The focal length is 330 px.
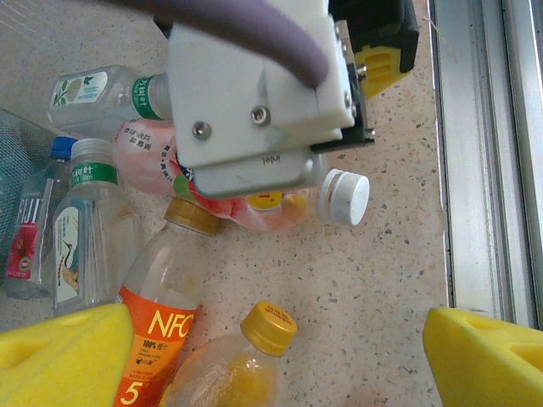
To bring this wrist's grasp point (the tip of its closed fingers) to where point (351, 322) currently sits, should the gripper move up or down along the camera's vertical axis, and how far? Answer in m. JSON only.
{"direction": "down", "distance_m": 0.042}

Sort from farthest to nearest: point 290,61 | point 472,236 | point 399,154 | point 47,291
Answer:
1. point 47,291
2. point 399,154
3. point 472,236
4. point 290,61

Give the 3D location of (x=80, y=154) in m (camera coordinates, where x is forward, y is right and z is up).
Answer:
(0.303, -0.177, 0.045)

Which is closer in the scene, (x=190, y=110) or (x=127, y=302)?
(x=190, y=110)

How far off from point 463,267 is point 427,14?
17.5 centimetres

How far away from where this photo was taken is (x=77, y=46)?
44.4 centimetres

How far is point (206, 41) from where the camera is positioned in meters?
0.095

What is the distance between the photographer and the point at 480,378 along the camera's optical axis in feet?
0.225

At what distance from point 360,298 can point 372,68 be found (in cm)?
13.7

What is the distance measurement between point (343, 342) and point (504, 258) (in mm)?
108

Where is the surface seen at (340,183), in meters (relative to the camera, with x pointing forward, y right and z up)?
(0.180, 0.038, 0.011)

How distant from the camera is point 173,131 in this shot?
24.4 cm

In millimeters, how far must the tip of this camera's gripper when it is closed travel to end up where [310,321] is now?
139

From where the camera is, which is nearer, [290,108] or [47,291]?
[290,108]

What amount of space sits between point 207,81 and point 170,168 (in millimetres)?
146

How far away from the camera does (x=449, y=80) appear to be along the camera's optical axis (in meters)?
0.217

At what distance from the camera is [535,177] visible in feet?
0.590

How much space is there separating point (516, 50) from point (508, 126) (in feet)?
0.151

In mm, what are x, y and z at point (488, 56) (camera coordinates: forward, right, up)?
(213, 141, 96)

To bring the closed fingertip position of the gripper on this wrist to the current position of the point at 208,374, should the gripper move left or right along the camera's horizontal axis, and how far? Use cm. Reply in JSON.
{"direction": "left", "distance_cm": 3.8}

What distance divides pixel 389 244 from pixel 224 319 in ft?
0.441

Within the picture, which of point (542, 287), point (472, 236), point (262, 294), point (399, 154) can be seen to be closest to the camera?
point (542, 287)

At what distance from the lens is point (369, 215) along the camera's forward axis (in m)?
0.218

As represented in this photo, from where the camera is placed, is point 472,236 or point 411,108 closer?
point 472,236

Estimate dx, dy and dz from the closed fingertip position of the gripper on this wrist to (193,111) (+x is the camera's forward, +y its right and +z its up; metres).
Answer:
(0.005, -0.025, 0.062)

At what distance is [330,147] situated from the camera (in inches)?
3.48

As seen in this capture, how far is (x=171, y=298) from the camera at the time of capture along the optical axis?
22.5 centimetres
